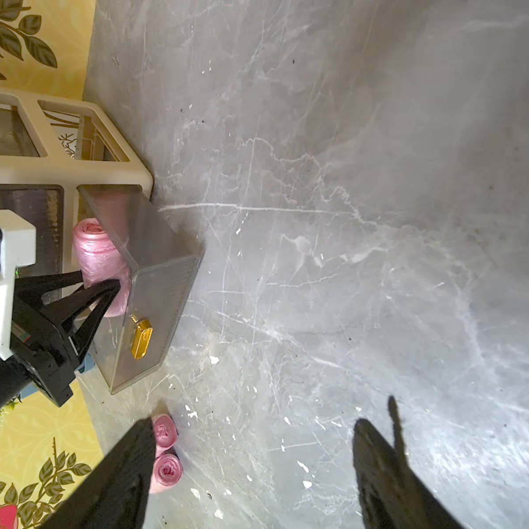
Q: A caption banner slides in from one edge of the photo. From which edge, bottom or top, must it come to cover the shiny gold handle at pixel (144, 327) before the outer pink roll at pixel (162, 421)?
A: Top.
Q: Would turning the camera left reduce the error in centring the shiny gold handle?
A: Yes.
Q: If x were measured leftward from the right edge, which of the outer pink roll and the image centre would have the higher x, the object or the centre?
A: The object.
